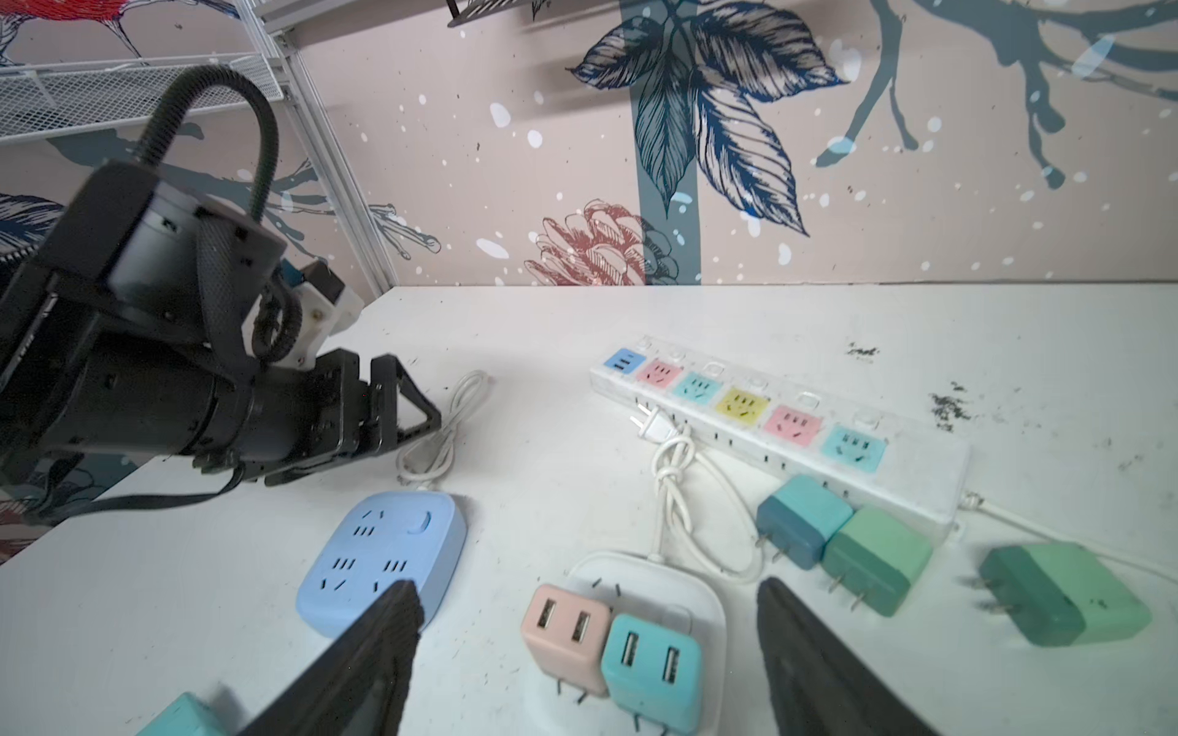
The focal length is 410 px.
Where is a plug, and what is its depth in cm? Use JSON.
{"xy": [566, 619], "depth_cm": 19.4}
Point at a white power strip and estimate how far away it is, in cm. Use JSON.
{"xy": [881, 458], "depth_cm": 28.5}
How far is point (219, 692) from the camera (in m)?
0.27
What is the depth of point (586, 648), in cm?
18.3
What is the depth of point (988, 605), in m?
0.23
